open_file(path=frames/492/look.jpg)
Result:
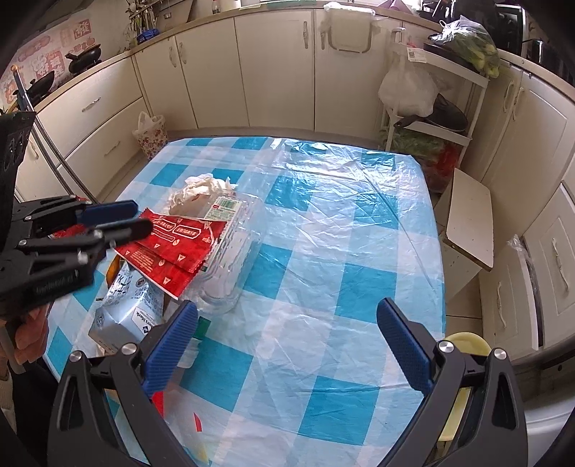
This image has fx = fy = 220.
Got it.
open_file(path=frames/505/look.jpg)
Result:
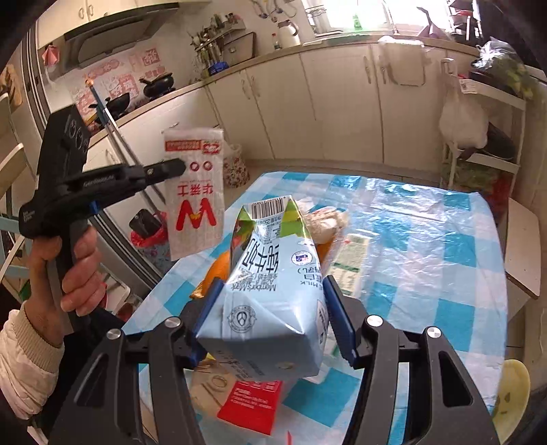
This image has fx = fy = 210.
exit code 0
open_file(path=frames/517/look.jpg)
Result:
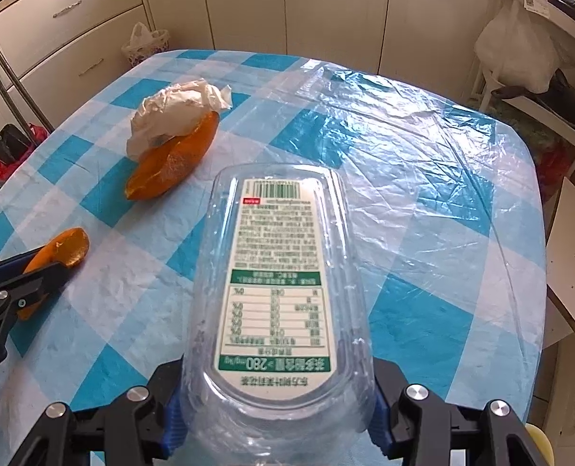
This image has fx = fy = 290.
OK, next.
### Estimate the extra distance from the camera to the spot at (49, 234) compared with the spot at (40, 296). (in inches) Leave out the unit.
2.0

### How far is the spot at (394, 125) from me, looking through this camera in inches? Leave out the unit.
8.5

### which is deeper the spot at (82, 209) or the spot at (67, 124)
spot at (67, 124)

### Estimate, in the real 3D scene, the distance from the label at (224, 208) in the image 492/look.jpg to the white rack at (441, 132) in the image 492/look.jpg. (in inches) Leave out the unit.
33.0

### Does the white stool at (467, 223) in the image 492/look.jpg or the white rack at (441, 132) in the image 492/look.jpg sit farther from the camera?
white rack

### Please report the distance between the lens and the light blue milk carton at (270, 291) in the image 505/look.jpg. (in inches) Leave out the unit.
3.4

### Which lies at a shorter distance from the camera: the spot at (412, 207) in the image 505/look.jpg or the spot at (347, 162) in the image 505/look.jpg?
spot at (412, 207) in the image 505/look.jpg

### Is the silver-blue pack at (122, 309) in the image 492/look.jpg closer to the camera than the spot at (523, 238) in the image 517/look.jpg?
yes

